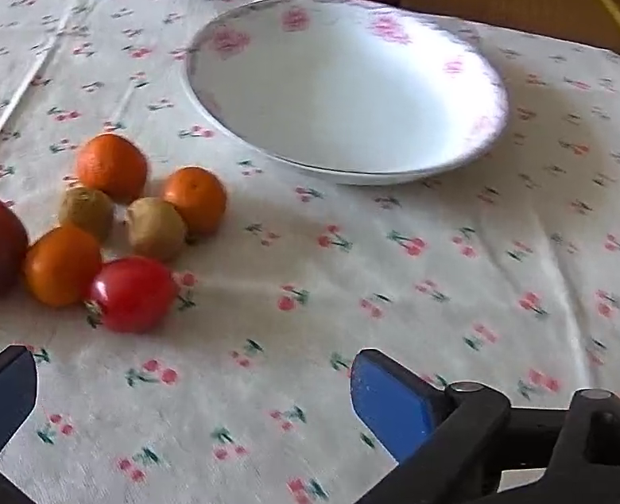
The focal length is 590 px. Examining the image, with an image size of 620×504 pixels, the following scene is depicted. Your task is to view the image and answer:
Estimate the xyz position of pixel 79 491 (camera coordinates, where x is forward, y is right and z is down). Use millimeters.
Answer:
(180, -75, 84)

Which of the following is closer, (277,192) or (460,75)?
(277,192)

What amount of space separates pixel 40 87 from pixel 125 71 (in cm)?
5.5

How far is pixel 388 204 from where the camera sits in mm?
297

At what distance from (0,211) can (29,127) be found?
108 mm

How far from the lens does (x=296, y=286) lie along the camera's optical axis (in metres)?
0.254

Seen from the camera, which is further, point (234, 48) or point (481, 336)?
point (234, 48)

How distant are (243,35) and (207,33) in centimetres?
3.0

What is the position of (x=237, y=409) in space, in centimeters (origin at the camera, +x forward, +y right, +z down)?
(21.3, -2.6, 5.8)

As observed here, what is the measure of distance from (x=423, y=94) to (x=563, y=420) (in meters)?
0.292

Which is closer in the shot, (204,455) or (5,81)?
(204,455)

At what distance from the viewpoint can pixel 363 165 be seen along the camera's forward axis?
11.88 inches

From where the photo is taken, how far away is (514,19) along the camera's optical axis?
428mm

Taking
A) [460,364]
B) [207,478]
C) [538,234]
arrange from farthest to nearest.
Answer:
[538,234]
[460,364]
[207,478]

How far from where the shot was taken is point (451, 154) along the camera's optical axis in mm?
301

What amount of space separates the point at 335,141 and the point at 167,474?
7.64 inches

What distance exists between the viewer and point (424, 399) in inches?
4.06

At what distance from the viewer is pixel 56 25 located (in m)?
0.376

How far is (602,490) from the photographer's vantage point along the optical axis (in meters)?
0.065

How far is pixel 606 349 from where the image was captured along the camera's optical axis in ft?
0.809

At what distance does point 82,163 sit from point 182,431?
0.440 feet

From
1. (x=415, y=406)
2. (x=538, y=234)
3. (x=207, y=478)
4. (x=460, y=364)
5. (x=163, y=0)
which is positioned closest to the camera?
(x=415, y=406)

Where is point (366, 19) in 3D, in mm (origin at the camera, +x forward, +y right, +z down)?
(376, 42, -155)
